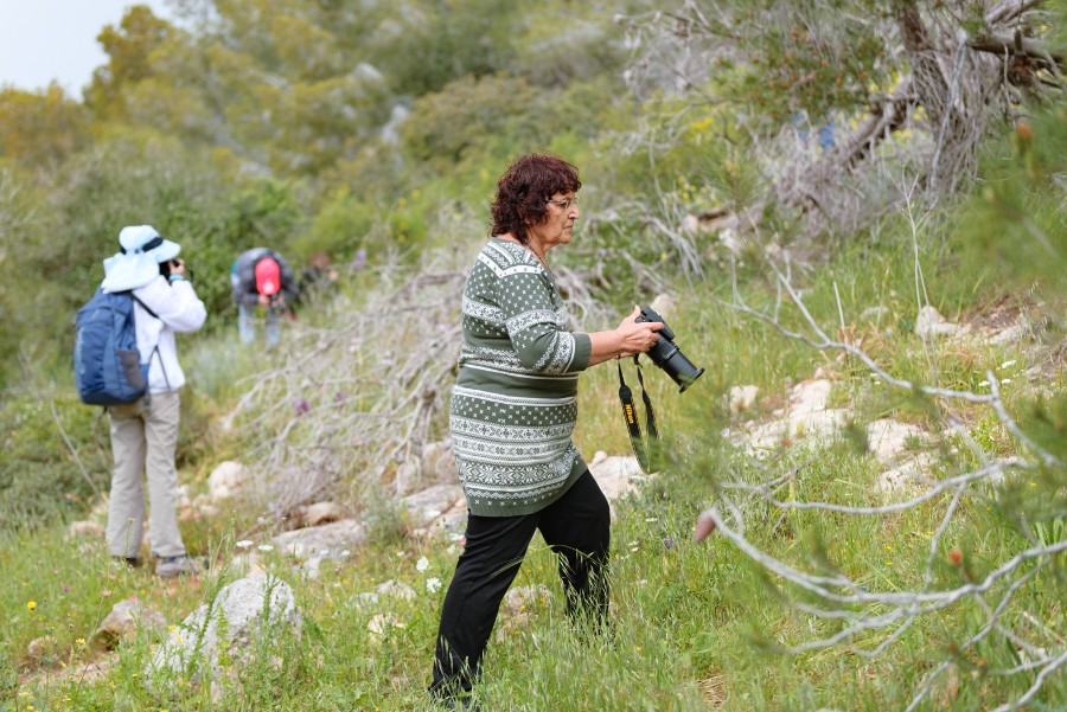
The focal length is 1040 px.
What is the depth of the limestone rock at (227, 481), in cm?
689.5
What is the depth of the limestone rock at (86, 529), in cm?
635.2
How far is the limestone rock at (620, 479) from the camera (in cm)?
506.2
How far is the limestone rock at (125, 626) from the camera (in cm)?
433.2
